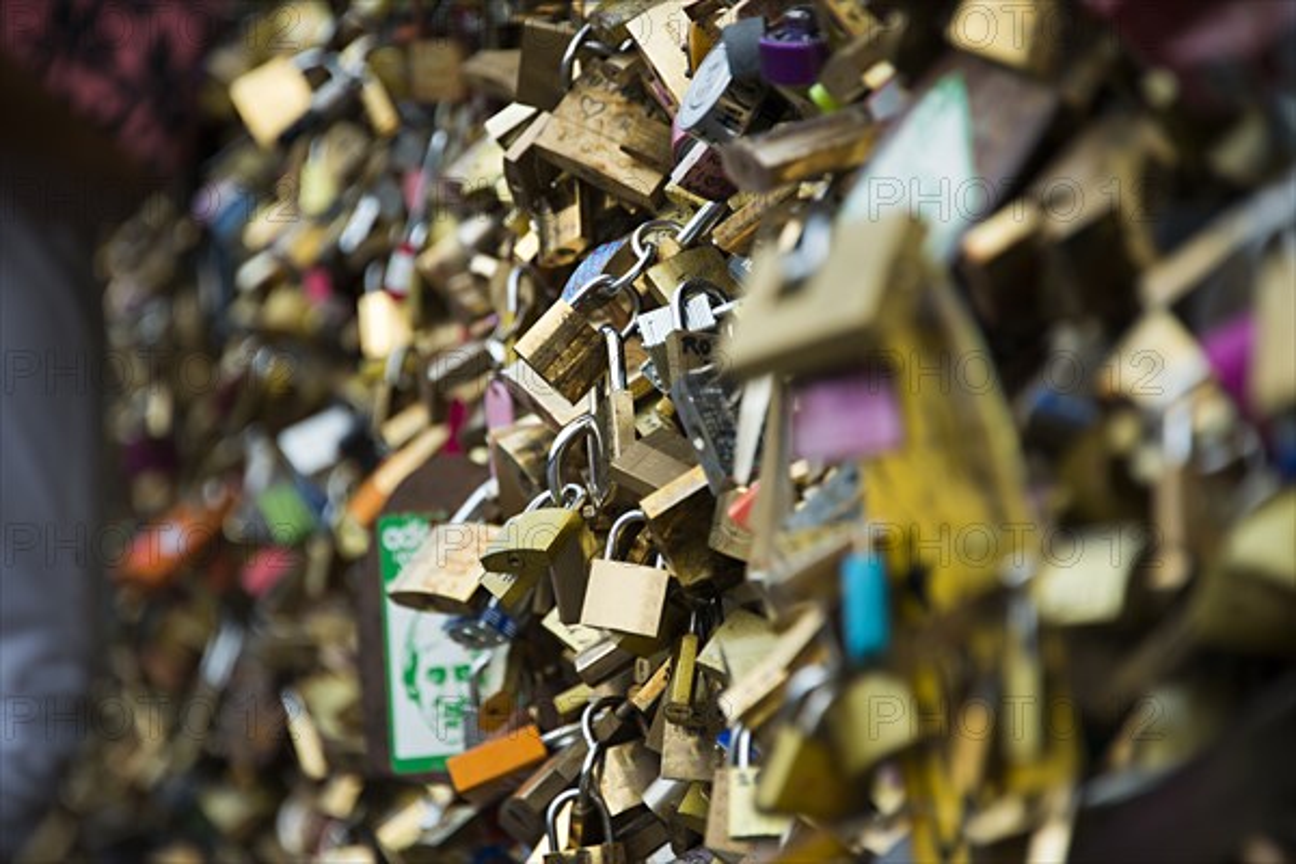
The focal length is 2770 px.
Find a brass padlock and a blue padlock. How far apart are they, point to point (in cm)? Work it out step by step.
Brass padlock: at (824, 303), depth ≈ 71.0 cm
Blue padlock: at (865, 605), depth ≈ 73.7 cm
Offset across the image ≈ 8.0 cm
Depth offset = 73.7 - 71.0 = 2.7 cm
Total distance = sqrt(offset across the image^2 + depth offset^2) = sqrt(8.0^2 + 2.7^2) = 8.4 cm
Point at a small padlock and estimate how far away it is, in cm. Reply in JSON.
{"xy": [536, 551], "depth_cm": 97.1}
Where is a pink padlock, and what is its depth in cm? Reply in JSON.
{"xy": [847, 417], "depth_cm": 74.0}
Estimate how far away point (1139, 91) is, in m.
0.735
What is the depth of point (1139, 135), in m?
0.730
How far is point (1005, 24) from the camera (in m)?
0.754
